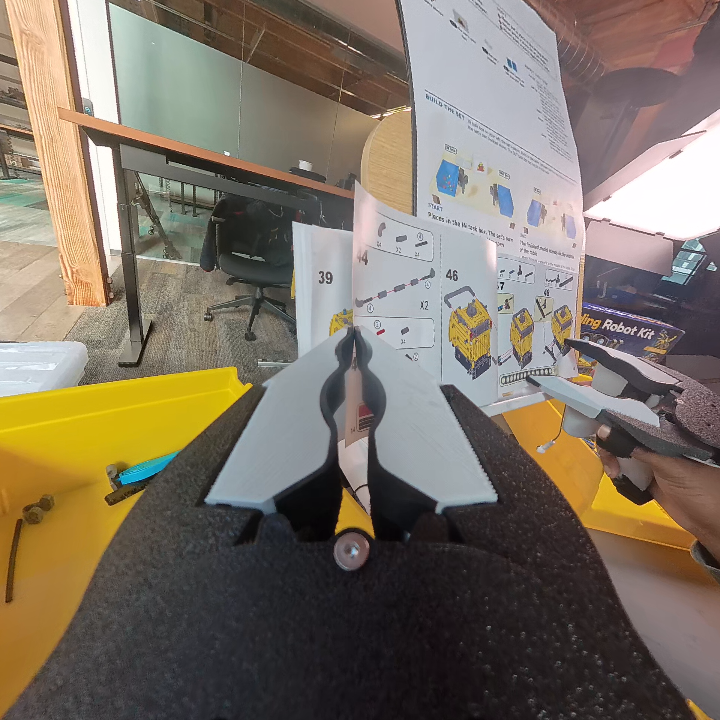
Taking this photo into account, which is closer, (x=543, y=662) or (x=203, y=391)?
(x=543, y=662)

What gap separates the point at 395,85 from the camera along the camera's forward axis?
11.271ft

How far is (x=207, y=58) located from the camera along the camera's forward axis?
8.491ft

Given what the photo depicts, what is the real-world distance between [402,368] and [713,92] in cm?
417.9

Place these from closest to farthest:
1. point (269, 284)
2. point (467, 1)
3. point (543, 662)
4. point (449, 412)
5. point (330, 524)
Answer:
point (543, 662)
point (449, 412)
point (330, 524)
point (467, 1)
point (269, 284)

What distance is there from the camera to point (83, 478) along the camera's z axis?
0.274 m

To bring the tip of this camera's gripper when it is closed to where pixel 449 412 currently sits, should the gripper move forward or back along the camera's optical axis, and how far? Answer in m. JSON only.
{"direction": "back", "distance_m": 0.066}

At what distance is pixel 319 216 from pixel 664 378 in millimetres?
1478

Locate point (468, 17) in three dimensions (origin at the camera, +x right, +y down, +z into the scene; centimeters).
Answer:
(9.5, -29.9, 26.4)

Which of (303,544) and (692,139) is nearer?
(303,544)

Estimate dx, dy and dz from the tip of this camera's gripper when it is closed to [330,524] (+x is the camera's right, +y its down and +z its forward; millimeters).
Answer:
(-23, 141, 79)

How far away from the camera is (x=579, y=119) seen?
9.174 feet

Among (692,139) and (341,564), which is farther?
(692,139)

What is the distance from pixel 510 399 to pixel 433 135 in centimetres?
22.6

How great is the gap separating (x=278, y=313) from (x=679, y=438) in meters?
2.280

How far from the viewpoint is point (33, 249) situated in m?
2.581

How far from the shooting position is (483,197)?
10.23 inches

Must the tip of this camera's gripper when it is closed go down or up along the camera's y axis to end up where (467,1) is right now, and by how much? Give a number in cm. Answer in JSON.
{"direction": "up", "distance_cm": 30.1}

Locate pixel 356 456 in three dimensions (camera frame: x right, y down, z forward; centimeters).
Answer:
(-0.5, 12.7, 39.5)

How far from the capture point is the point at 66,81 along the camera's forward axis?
1.486 meters

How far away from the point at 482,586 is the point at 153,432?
341 millimetres

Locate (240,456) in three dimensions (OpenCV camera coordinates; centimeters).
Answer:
(-2.9, 2.3, 7.3)

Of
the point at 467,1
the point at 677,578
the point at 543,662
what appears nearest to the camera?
the point at 543,662

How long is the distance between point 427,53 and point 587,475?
0.443 metres

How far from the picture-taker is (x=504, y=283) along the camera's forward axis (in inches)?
10.80

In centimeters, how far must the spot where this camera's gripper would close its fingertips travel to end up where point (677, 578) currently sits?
49.4

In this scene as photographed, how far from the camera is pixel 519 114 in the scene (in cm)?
29.8
